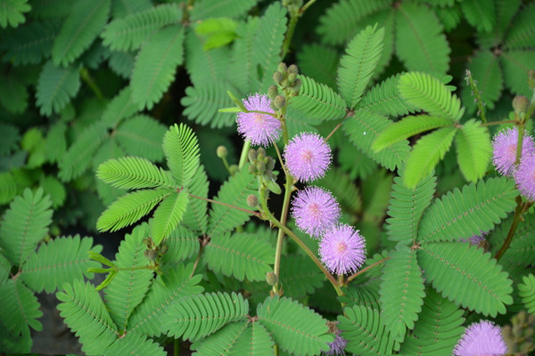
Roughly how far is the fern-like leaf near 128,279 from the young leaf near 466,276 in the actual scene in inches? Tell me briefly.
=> Around 5.3 inches, point to point.
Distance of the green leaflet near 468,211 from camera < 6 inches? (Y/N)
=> N
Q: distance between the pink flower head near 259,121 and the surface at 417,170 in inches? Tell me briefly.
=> Estimated: 2.6 inches.
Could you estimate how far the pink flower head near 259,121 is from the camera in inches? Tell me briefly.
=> 11.6 inches, roughly.
